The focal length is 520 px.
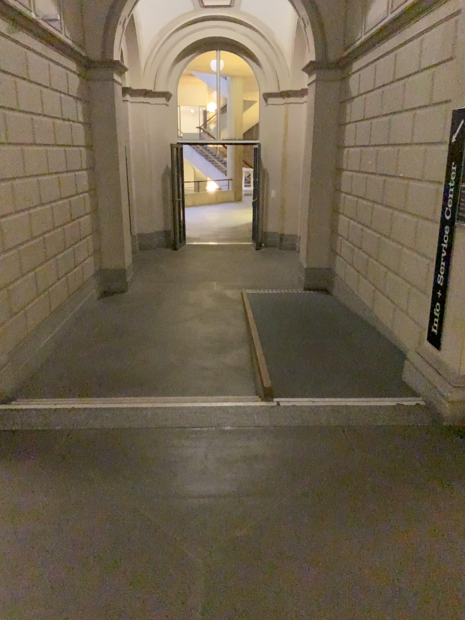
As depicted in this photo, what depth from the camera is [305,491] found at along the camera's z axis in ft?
8.18

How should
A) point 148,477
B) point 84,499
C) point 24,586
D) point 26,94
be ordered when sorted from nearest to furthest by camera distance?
point 24,586 → point 84,499 → point 148,477 → point 26,94

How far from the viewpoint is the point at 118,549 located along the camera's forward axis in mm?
2123

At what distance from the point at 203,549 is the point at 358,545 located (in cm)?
65

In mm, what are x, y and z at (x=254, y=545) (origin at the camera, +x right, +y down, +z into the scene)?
(95, 1007, 2150)

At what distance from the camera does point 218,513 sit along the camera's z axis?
2.34 meters

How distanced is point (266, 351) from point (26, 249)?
7.55 ft

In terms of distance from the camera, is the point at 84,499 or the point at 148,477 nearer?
the point at 84,499

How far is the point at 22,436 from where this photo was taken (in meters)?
2.99

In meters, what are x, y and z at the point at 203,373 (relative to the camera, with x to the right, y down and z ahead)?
(-0.26, 0.64, 4.73)

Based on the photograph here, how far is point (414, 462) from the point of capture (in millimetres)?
2717

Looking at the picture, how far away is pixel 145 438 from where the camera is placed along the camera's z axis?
295 centimetres

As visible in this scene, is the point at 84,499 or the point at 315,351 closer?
the point at 84,499

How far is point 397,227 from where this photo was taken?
15.1ft

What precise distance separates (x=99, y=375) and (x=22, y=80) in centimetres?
263

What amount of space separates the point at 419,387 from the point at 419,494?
1156 mm

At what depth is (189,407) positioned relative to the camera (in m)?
3.30

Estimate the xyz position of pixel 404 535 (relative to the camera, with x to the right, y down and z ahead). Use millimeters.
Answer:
(739, 992, 2205)

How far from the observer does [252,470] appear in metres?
2.66

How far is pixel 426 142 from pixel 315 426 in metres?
2.38

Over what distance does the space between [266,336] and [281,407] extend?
5.22 ft

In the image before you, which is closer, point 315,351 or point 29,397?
point 29,397

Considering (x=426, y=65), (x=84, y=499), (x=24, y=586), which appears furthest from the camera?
(x=426, y=65)
